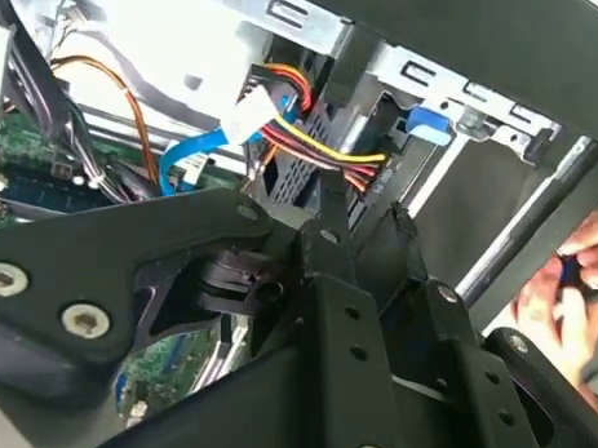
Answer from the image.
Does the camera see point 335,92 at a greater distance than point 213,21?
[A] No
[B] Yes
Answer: A
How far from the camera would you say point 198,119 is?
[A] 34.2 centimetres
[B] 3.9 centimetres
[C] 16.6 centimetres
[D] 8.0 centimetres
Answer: A
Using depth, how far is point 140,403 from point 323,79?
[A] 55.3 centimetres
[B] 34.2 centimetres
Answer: B
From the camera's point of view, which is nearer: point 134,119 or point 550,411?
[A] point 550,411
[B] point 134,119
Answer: A
